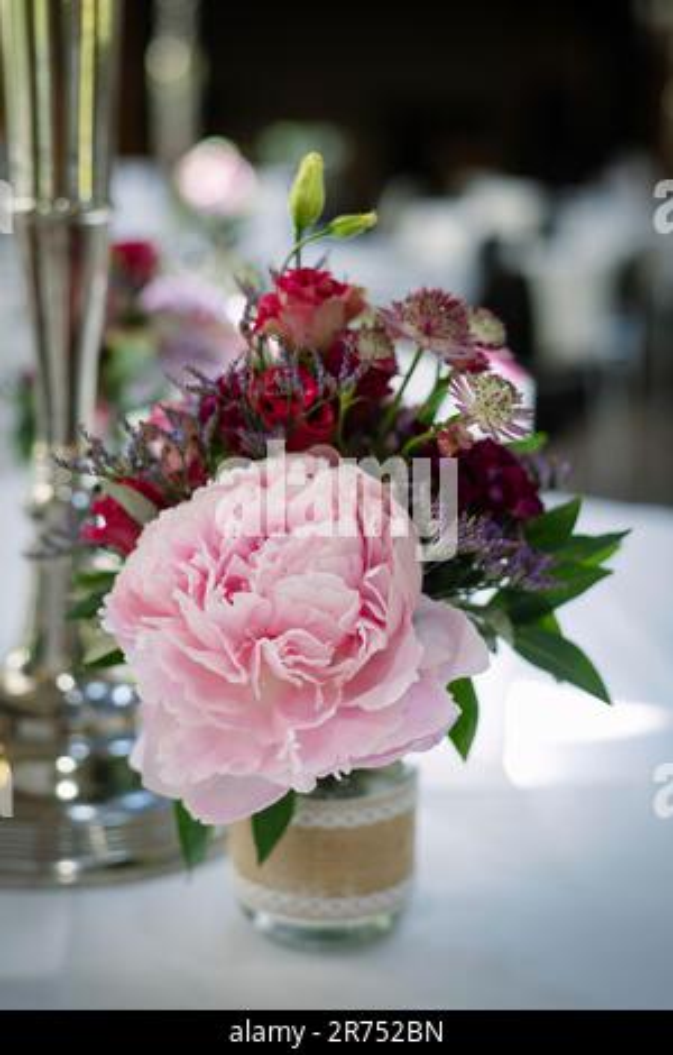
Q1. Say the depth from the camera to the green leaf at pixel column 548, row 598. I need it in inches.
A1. 34.2

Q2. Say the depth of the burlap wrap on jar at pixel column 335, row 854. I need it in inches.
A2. 34.1

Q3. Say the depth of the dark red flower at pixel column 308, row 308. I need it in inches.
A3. 32.3

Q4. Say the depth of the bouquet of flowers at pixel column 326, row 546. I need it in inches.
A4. 30.0

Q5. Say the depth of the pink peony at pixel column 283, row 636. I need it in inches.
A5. 29.8

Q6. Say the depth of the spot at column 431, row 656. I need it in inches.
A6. 30.7

